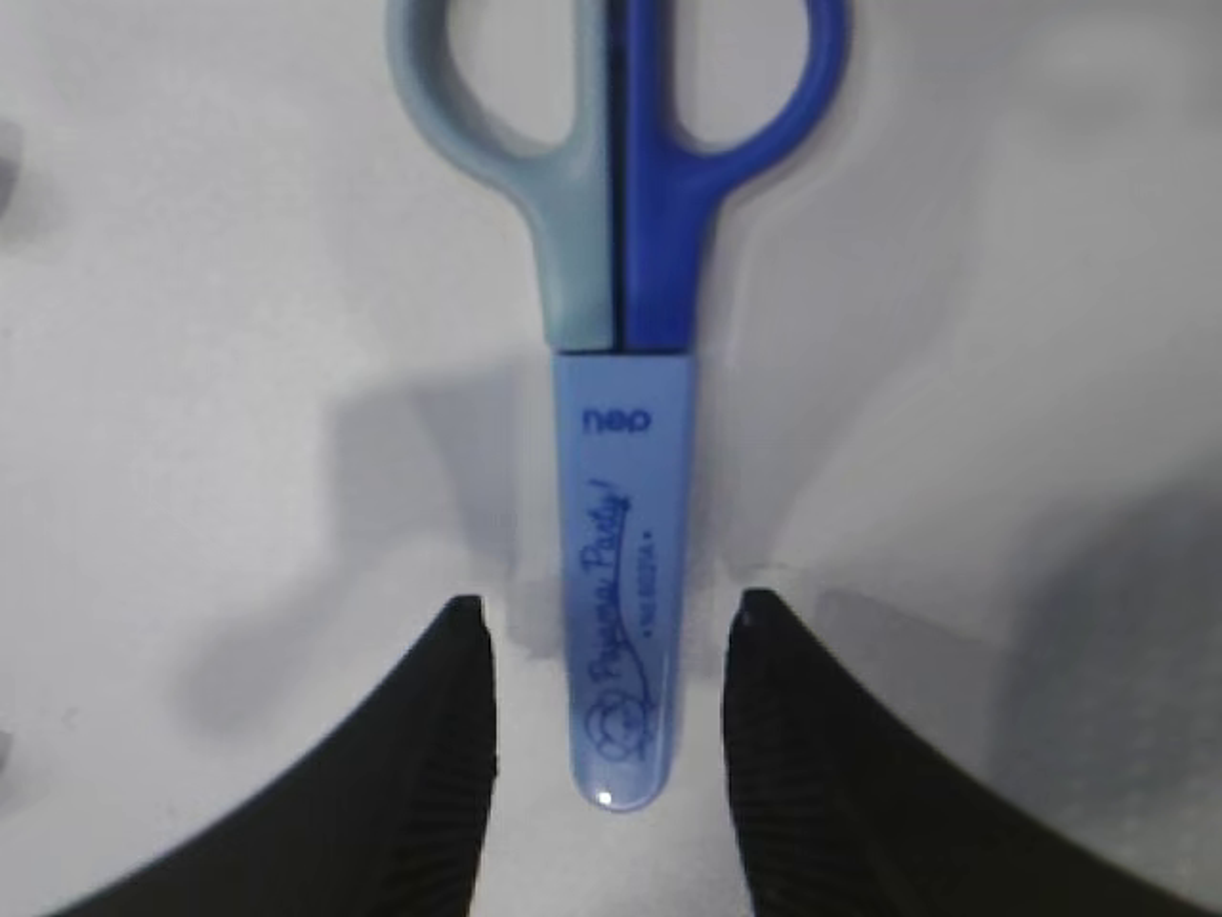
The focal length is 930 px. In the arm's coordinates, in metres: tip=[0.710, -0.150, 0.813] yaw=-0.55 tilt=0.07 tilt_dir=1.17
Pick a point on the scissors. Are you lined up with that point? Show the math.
Scissors: pixel (621, 383)
Spot straight below the gripper: (605, 596)
Gap right in the image: about 0.002 m
Gap up in the image: about 0.029 m
Image right, in the arm's axes = (cos(yaw), sin(yaw)) = (cos(-0.55), sin(-0.55)) = (0.853, -0.523)
Image up, in the arm's axes = (-sin(yaw), cos(yaw)) = (0.523, 0.853)
Move = gap right * image right + gap up * image up = 0.002 * (0.853, -0.523) + 0.029 * (0.523, 0.853) = (0.017, 0.024) m
Goal = tip + move = (0.710, -0.150) + (0.017, 0.024) = (0.727, -0.126) m
Distance to move = sqrt(0.017^2 + 0.024^2) = 0.029 m
Lined up (within 0.02 m)? 0.029 >= 0.02, so no
